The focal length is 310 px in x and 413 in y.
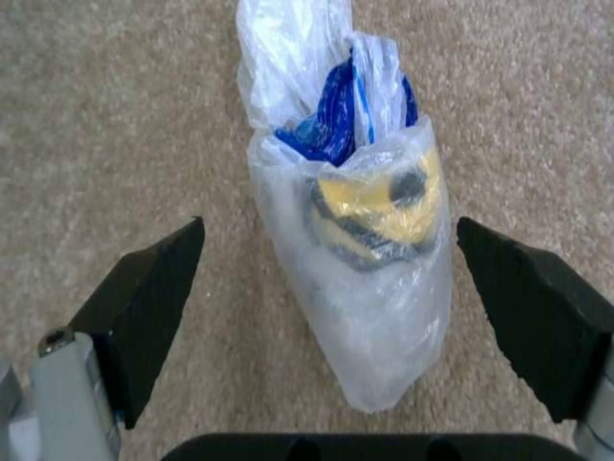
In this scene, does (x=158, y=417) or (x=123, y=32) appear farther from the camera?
(x=123, y=32)

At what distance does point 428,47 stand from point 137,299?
7.25 inches

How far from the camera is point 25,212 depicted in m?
0.154

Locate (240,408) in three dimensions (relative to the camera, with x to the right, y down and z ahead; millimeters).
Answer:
(-31, 63, 147)

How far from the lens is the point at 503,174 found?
17.1 centimetres

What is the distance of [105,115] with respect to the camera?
0.554 ft

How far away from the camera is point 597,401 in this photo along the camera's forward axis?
0.071 m

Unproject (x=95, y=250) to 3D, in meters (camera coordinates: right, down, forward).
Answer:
(-0.104, 0.008, 0.152)

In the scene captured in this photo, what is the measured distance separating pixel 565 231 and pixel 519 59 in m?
0.082

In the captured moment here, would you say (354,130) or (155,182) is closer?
(354,130)

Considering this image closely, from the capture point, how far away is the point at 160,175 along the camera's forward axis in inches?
6.44

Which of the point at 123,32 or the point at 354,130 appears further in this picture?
the point at 123,32

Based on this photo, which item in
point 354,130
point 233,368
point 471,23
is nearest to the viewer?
point 354,130

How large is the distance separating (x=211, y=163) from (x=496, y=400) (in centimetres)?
16.9

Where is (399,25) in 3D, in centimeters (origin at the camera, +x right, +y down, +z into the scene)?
(5.6, -9.3, 18.8)

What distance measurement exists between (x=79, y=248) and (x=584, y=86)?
11.44 inches

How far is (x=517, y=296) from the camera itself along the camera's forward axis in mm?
93

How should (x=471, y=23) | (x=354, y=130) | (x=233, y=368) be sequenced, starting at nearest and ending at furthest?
(x=354, y=130) → (x=233, y=368) → (x=471, y=23)

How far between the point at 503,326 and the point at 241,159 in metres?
0.130

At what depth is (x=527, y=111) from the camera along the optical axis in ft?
0.590

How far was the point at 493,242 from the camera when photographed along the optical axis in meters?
0.104

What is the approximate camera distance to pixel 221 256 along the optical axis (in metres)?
0.156

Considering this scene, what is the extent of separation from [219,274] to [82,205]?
75 millimetres
